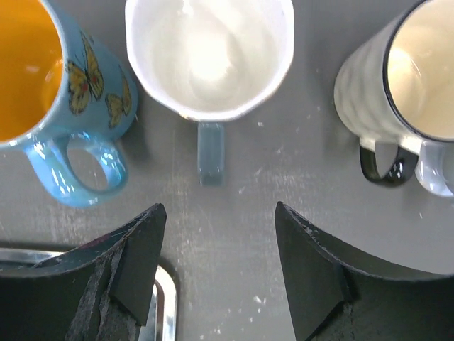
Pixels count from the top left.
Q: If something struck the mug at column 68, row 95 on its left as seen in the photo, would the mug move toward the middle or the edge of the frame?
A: The middle
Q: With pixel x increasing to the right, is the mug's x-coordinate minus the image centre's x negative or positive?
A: Negative
